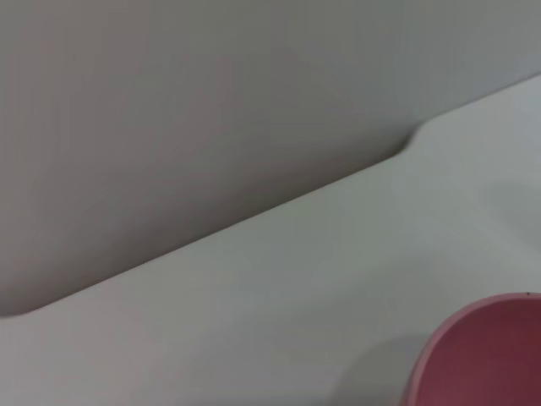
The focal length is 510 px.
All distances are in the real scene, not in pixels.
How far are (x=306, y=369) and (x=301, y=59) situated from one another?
20.0 cm

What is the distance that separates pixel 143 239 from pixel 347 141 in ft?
0.606

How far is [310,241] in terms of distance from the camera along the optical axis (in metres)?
0.371

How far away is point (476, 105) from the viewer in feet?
1.587

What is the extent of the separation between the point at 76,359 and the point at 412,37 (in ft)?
1.059

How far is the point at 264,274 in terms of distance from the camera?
1.152ft

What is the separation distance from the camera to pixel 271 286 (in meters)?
0.344

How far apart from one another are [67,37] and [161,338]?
0.180m

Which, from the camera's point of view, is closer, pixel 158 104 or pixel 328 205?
pixel 158 104

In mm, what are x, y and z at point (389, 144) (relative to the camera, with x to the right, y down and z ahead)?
(112, -55, 464)

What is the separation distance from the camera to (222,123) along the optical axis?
1.145 ft

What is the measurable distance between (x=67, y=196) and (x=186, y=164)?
0.261 feet

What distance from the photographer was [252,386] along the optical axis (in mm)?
296

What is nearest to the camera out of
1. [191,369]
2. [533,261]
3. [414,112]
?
[191,369]

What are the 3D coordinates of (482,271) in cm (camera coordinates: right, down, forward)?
(14.6, 4.4, 34.9)

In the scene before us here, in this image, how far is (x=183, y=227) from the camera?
15.46 inches

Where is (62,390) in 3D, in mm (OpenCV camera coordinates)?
(-115, 106, 297)

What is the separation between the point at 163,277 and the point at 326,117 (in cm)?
17.2

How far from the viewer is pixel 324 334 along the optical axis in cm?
31.8

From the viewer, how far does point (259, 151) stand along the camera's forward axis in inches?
15.16

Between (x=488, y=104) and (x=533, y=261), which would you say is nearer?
(x=533, y=261)

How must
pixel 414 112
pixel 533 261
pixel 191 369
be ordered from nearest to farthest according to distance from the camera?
1. pixel 191 369
2. pixel 533 261
3. pixel 414 112

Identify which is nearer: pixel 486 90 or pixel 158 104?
pixel 158 104
